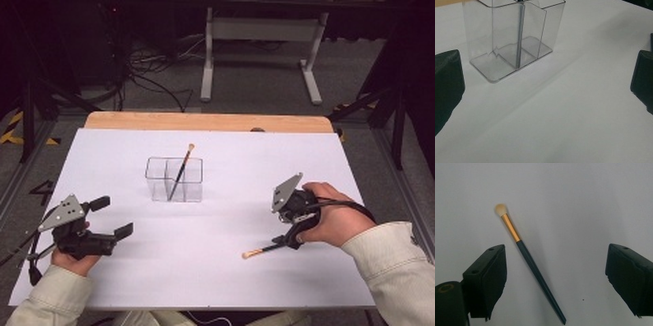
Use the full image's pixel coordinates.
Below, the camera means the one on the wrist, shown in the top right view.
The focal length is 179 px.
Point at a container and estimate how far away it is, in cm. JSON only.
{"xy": [513, 27], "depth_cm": 20.0}
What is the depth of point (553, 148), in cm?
17.4
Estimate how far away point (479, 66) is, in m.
0.237
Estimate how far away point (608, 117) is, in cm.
21.3
